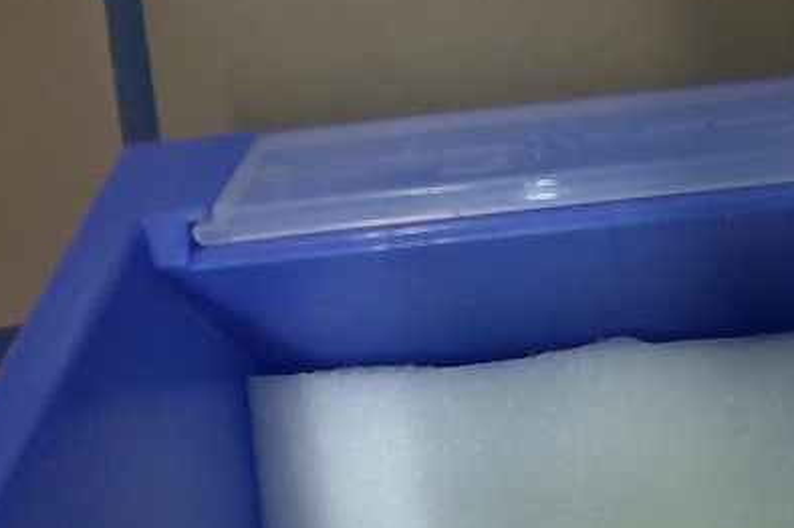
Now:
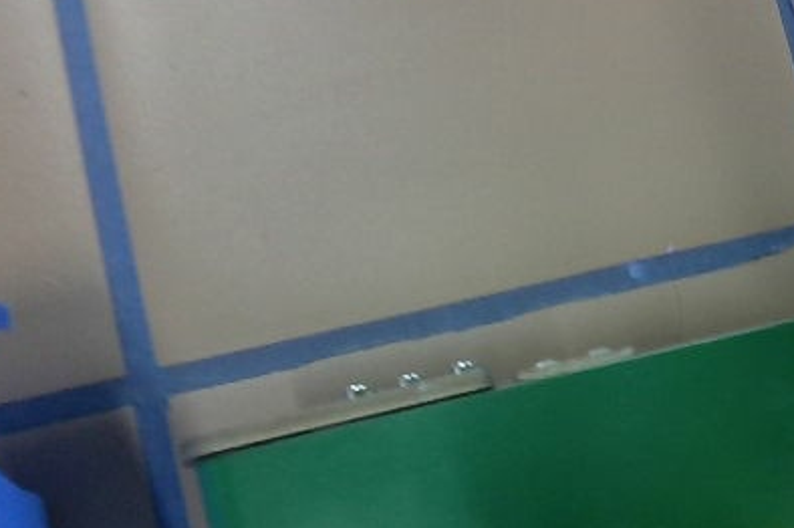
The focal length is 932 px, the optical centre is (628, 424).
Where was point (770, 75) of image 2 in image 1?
out of view
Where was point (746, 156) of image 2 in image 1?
out of view
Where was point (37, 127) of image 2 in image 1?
out of view
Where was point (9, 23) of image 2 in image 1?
out of view
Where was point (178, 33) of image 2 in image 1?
out of view
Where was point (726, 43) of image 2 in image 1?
out of view
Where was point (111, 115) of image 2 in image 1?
out of view
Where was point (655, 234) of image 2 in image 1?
out of view
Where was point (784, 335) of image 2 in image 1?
out of view
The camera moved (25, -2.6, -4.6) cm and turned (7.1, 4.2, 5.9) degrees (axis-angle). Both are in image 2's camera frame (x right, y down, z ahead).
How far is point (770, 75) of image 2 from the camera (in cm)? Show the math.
In image 1: out of view, so can't triangulate
Estimated depth ≈ 32.8 cm
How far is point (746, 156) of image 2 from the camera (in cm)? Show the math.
In image 1: out of view, so can't triangulate
Estimated depth ≈ 32.4 cm
